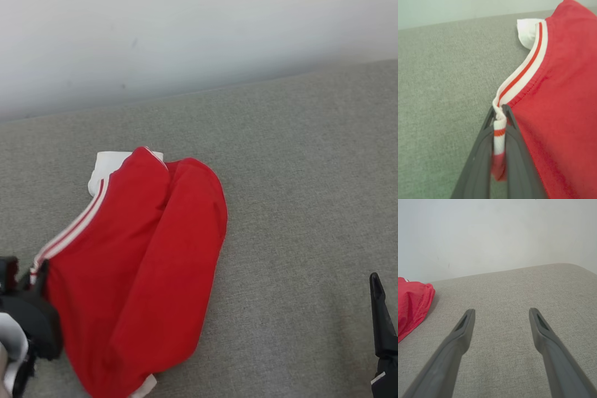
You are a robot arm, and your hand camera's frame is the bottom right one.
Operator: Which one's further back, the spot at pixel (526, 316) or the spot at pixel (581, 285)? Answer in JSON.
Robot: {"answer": "spot at pixel (581, 285)"}
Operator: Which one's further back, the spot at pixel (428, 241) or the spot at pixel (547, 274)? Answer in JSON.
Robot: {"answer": "spot at pixel (428, 241)"}
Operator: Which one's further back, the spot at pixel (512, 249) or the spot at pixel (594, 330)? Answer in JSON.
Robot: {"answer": "spot at pixel (512, 249)"}
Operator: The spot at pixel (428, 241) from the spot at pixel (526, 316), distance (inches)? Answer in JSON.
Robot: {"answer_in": 20.7}
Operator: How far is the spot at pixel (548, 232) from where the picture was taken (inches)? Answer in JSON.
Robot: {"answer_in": 22.5}
